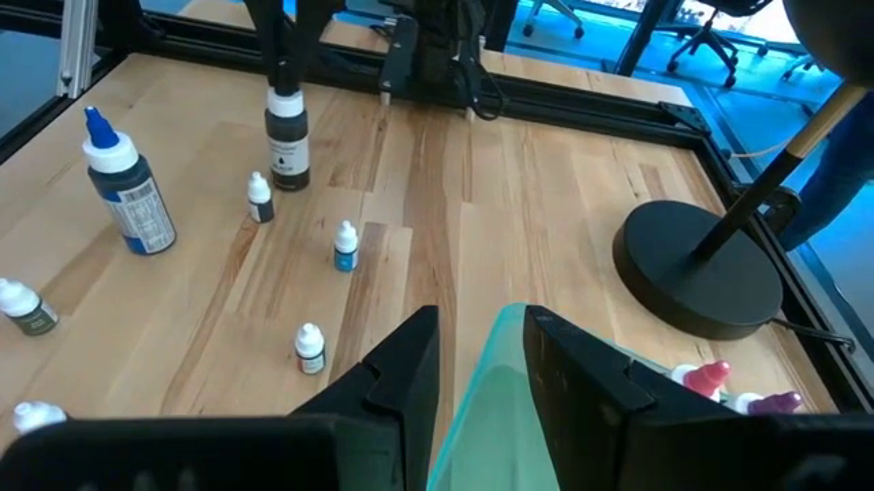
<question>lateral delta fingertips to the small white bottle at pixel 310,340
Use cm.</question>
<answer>10 centimetres to the left</answer>
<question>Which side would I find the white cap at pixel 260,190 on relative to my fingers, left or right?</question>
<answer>left</answer>
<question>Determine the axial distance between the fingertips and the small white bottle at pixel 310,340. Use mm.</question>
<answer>148 millimetres</answer>
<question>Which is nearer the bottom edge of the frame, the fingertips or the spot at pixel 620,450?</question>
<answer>the spot at pixel 620,450</answer>
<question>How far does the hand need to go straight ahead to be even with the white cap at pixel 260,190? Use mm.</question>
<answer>264 millimetres</answer>
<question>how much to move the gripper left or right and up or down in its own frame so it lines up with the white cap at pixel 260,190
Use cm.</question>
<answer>16 centimetres to the left, 3 centimetres down</answer>
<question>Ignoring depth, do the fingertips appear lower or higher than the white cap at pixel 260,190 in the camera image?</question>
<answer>lower</answer>
